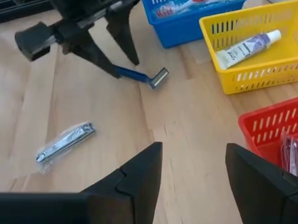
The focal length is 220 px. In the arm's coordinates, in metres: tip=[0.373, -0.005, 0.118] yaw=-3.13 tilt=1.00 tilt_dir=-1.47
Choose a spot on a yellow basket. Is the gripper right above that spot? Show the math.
Yellow basket: pixel (279, 49)
Spot straight below the gripper: (207, 209)
Offset right in the image: about 0.128 m
Offset up in the image: about 0.221 m
Image right, in the arm's axes = (cos(yaw), sin(yaw)) = (cos(-3.13), sin(-3.13)) = (-1.000, -0.012)
Image up, in the arm's axes = (-sin(yaw), cos(yaw)) = (0.012, -1.000)
Move = offset right * image right + offset up * image up = 0.128 * (-1.000, -0.012) + 0.221 * (0.012, -1.000) = (-0.125, -0.223) m
New position = tip + move = (0.373, -0.005) + (-0.125, -0.223) = (0.248, -0.228) m
Length of the move = sqrt((-0.125)^2 + (-0.223)^2) = 0.256 m
Lined up (within 0.02 m)? 0.256 >= 0.02, so no
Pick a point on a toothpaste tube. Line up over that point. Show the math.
Toothpaste tube: pixel (246, 47)
Spot straight below the gripper: (207, 209)
Offset right in the image: about 0.075 m
Offset up in the image: about 0.214 m
Image right, in the arm's axes = (cos(yaw), sin(yaw)) = (cos(-3.13), sin(-3.13)) = (-1.000, -0.012)
Image up, in the arm's axes = (-sin(yaw), cos(yaw)) = (0.012, -1.000)
Move = offset right * image right + offset up * image up = 0.075 * (-1.000, -0.012) + 0.214 * (0.012, -1.000) = (-0.072, -0.215) m
New position = tip + move = (0.373, -0.005) + (-0.072, -0.215) = (0.301, -0.220) m
Length of the move = sqrt((-0.072)^2 + (-0.215)^2) = 0.227 m
Already lined up (within 0.02 m)? 0.227 >= 0.02, so no
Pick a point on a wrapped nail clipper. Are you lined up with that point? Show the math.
Wrapped nail clipper: pixel (66, 142)
Spot straight below the gripper: (207, 209)
Offset right in the image: about -0.169 m
Offset up in the image: about 0.082 m
Image right, in the arm's axes = (cos(yaw), sin(yaw)) = (cos(-3.13), sin(-3.13)) = (-1.000, -0.012)
Image up, in the arm's axes = (-sin(yaw), cos(yaw)) = (0.012, -1.000)
Move = offset right * image right + offset up * image up = -0.169 * (-1.000, -0.012) + 0.082 * (0.012, -1.000) = (0.170, -0.080) m
New position = tip + move = (0.373, -0.005) + (0.170, -0.080) = (0.543, -0.085) m
Length of the move = sqrt(0.170^2 + (-0.080)^2) = 0.188 m
Lined up (within 0.02 m)? 0.188 >= 0.02, so no
